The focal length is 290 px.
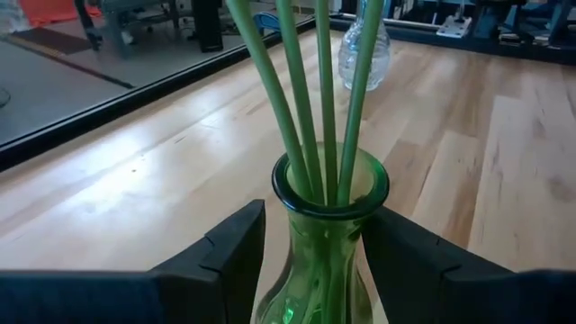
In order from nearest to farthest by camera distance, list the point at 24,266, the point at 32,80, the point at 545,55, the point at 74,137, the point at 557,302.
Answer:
the point at 557,302, the point at 24,266, the point at 74,137, the point at 545,55, the point at 32,80

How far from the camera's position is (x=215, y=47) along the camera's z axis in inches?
133.65

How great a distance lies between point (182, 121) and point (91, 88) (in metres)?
2.863

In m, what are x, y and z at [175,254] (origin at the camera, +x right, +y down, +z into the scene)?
(-0.086, 0.067, 0.217)

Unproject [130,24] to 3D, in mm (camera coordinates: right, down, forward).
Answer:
(-1835, -1606, 3316)

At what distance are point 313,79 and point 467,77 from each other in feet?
0.833

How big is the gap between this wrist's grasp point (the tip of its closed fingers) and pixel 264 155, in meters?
0.207

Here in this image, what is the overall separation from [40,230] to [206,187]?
0.135m

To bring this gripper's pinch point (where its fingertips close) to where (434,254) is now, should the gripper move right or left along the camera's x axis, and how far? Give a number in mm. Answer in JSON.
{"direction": "right", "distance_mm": 23}

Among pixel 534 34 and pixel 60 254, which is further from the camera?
pixel 534 34

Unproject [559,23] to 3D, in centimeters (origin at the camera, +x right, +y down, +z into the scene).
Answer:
(50.4, -26.3, 54.2)

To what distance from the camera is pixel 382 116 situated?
1.227ft

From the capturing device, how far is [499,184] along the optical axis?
27.3 centimetres

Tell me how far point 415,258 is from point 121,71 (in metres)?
3.463

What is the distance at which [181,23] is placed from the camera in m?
3.751

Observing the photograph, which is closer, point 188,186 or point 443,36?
point 188,186

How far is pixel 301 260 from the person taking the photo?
100 mm

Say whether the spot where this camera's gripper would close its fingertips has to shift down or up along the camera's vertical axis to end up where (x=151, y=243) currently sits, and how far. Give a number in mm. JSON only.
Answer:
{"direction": "down", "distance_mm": 42}

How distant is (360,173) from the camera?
101 millimetres

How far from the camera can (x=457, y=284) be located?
2.18 inches

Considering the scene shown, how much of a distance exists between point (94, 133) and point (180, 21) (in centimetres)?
402.6

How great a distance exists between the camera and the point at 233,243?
70 mm

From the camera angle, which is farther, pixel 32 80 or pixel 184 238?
pixel 32 80

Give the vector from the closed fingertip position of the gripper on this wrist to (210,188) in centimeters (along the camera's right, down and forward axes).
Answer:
(-8.5, 0.3, 16.3)

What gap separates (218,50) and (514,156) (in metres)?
3.538

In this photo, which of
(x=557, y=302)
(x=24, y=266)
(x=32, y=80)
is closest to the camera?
(x=557, y=302)

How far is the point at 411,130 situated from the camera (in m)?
0.350
